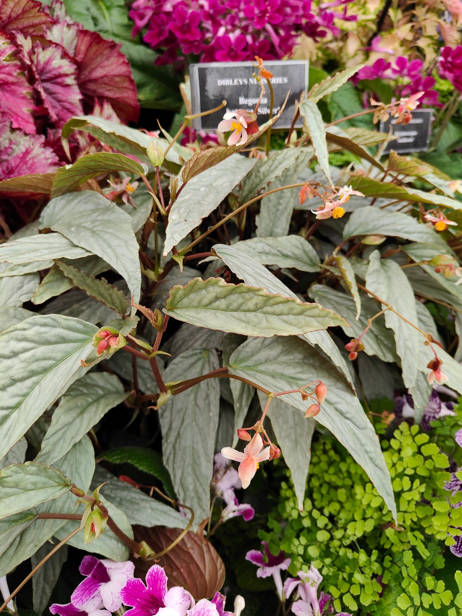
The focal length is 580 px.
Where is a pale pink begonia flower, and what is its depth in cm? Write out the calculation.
Pixel: (248, 458)
Opposite edges: (239, 478), (260, 437)
Size in pixels = sqrt((260 - 239)^2 + (478 - 437)^2) = 46 px
Actual size: about 2.5 cm
Distance = focal length * actual size / size in pixels = 580 * 2.5 / 46 = 31.5 cm
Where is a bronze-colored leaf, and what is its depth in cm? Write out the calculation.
Pixel: (183, 560)
Opposite edges: (133, 531), (222, 583)
Size in pixels = sqrt((222 - 133)^2 + (583 - 531)^2) = 103 px
Actual size: about 7.0 cm
Distance = focal length * actual size / size in pixels = 580 * 7.0 / 103 = 39.4 cm
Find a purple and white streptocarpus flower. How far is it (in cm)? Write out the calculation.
Pixel: (228, 488)
Opposite edges: (216, 454), (246, 521)
Size in pixels = sqrt((246 - 216)^2 + (521 - 454)^2) = 73 px
Actual size: about 5.9 cm
Distance = focal length * actual size / size in pixels = 580 * 5.9 / 73 = 46.9 cm
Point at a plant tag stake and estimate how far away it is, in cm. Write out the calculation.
Pixel: (245, 90)
Opposite edges: (191, 94), (307, 85)
Size in pixels = sqrt((307 - 191)^2 + (94 - 85)^2) = 116 px
Actual size: about 10.5 cm
Distance = focal length * actual size / size in pixels = 580 * 10.5 / 116 = 52.5 cm
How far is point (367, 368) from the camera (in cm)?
48.6
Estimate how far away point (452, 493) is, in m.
0.42
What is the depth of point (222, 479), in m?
0.47
